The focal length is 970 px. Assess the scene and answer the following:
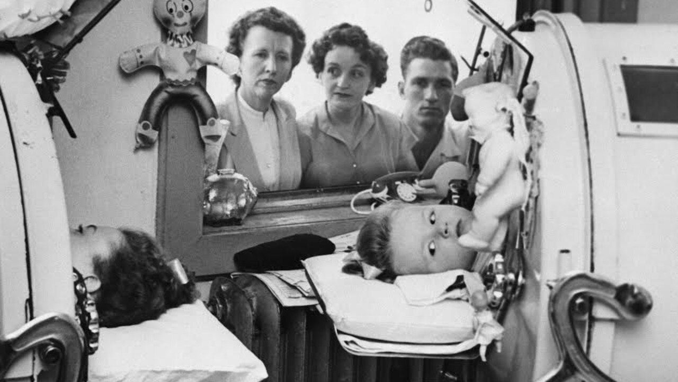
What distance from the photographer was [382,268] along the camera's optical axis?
2260 mm

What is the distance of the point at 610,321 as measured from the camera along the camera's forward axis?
1702mm

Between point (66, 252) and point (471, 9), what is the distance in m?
0.96

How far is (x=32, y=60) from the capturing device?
177cm

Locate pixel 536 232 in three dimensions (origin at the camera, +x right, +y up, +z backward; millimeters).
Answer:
(375, -79, -1845)

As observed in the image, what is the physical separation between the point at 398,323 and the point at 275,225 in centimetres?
87

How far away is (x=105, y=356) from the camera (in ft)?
5.80

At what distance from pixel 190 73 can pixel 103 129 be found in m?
0.27

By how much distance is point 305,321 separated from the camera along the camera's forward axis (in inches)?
94.4

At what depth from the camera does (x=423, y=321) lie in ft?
6.57

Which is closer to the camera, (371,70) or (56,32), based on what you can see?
(56,32)

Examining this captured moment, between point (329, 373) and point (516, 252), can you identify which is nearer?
point (516, 252)

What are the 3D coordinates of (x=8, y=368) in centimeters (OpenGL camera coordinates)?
(-52, -28, -152)

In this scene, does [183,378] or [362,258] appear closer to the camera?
[183,378]

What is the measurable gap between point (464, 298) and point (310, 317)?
1.59 feet

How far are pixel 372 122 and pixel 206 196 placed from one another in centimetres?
62

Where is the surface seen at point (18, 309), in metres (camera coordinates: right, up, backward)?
(-0.51, -0.19, -1.55)

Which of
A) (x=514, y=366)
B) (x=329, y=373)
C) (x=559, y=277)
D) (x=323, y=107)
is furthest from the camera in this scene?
(x=323, y=107)

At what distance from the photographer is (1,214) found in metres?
1.54

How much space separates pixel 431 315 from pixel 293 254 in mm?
771

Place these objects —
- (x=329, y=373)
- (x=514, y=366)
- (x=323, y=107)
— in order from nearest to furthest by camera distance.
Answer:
(x=514, y=366)
(x=329, y=373)
(x=323, y=107)

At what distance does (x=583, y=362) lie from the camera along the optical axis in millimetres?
1662

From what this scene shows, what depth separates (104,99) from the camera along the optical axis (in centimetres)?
251
